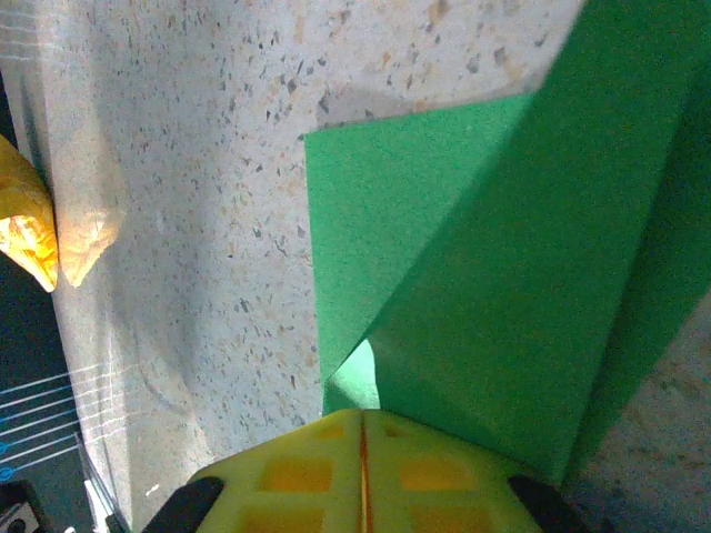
Where along the depth axis is the point at 53,342, counting from the camera (centimetres)? Answer in JSON.
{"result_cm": 60.1}
Where along the depth axis is the point at 622,429, counting from the camera (centimetres)? Answer in JSON.
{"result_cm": 5.7}
Where along the depth axis is the point at 52,191, counting from the camera (centimetres)? Answer in JSON.
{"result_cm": 37.7}
